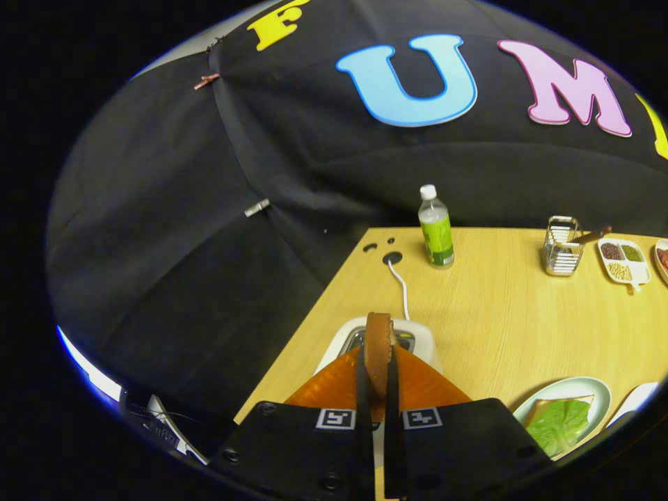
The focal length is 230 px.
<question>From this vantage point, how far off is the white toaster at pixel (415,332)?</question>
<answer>213 mm</answer>
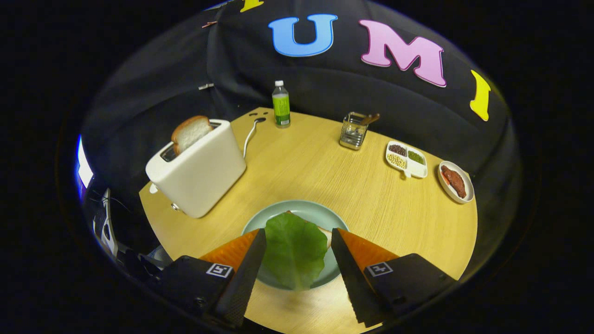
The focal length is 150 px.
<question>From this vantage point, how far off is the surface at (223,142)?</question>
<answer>284 mm</answer>
